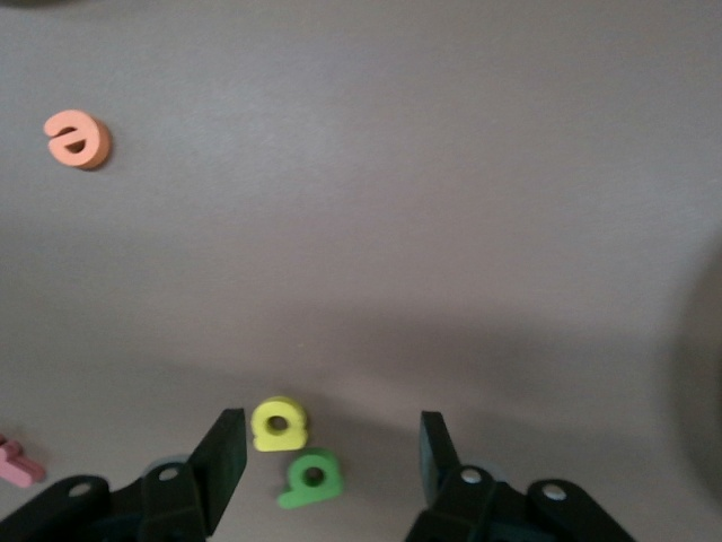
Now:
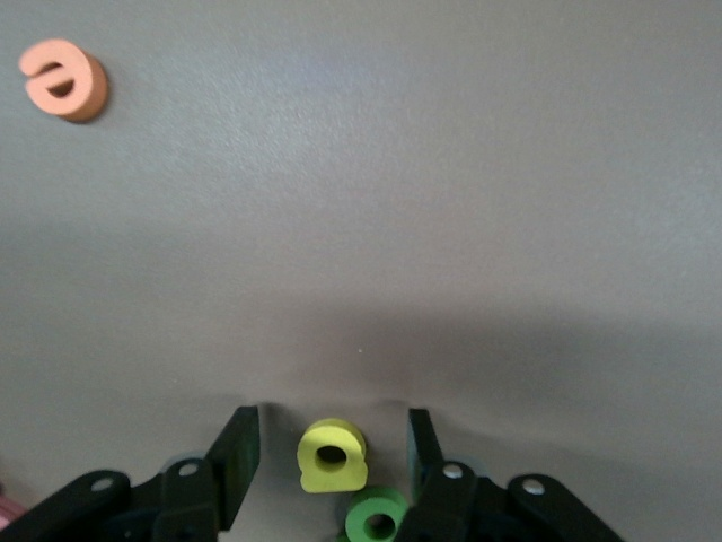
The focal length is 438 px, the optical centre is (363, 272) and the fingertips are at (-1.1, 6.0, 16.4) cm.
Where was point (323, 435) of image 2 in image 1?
[273, 408]
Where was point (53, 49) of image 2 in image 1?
[70, 117]
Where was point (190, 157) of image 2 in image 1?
[180, 188]
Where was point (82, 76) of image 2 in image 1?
[92, 136]
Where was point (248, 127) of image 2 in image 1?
[236, 159]
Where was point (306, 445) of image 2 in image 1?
[259, 415]
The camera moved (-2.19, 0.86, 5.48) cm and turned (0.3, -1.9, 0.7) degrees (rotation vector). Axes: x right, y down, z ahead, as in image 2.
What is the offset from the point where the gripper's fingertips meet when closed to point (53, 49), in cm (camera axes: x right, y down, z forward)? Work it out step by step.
In image 1: (70, 117)
Lens distortion: small
Corrected for the turn = (70, 117) rotated by (-0.3, 1.9, -0.7) degrees = (89, 126)
Disparity in y = 126 − 49 = 77 px
Pixels from centre = 126 − 272 = -146 px
Depth = (focal length × move down − pixels from centre × move ahead) ÷ disparity = (438 × 0.86 − (-146) × 5.48) ÷ 77 = (376.68 − (-800.08)) ÷ 77 = 1176.76 ÷ 77 = 15.3 cm
Right of the camera ≈ -11.0 cm
Down from the camera ≈ -7.9 cm
From the fingertips = (right, down, depth) − fingertips = (-11.0, -7.9, 15.3) − (-1.1, 6.0, 16.4) = (-9.9, -13.9, -1.1) cm
Between the fingers? no
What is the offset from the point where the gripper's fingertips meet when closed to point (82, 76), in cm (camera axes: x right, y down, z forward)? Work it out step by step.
In image 1: (92, 136)
Lens distortion: small
Corrected for the turn = (92, 136) rotated by (-0.3, 1.9, -0.7) degrees = (111, 144)
Disparity in y = 144 − 76 = 68 px
Pixels from centre = 144 − 272 = -128 px
Depth = (focal length × move down − pixels from centre × move ahead) ÷ disparity = (438 × 0.86 − (-128) × 5.48) ÷ 68 = (376.68 − (-701.44)) ÷ 68 = 1078.12 ÷ 68 = 15.9 cm
Right of the camera = (x − centre x) × depth ÷ focal length = (82 − 363) × 15.9 ÷ 438 = -10.2 cm
Down from the camera = (y − centre y) × depth ÷ focal length = (76 − 272) × 15.9 ÷ 438 = -7.1 cm
From the fingertips = (right, down, depth) − fingertips = (-10.2, -7.1, 15.9) − (-1.1, 6.0, 16.4) = (-9.1, -13.1, -0.5) cm
Between the fingers? no
